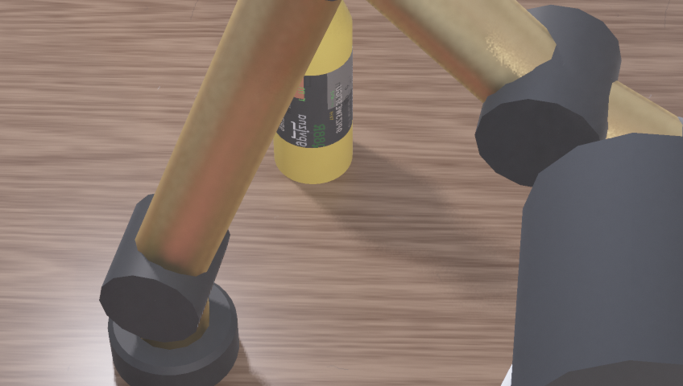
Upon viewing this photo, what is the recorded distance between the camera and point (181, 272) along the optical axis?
114.4 cm

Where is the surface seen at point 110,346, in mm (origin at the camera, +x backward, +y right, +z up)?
(-1227, -157, -105)

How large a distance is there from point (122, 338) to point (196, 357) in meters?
0.053

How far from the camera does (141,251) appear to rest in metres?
1.150

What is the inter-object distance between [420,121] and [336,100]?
12.1 cm

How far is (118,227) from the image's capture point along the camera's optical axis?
4.358 ft

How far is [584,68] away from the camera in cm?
93.9

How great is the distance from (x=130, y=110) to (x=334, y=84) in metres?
0.203

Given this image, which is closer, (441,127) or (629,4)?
(441,127)

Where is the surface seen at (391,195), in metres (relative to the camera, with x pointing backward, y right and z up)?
(-1.347, 0.038, -0.002)

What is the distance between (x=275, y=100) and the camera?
1.011 metres

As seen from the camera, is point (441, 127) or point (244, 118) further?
point (441, 127)

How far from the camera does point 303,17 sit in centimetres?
95.2

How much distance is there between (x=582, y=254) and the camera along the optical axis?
0.503 metres

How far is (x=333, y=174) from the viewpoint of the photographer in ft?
4.444

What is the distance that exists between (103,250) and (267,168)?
0.143 meters

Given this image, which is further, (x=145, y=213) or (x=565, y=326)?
(x=145, y=213)

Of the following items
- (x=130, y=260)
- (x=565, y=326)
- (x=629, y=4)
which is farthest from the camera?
(x=629, y=4)

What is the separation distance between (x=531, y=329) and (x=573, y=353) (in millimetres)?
24

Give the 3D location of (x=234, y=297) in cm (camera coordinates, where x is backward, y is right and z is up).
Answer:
(-128.4, -7.6, -7.5)

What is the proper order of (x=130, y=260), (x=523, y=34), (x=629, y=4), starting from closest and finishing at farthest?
1. (x=523, y=34)
2. (x=130, y=260)
3. (x=629, y=4)

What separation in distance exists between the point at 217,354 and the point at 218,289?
0.054 m

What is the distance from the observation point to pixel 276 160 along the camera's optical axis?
1.363 m
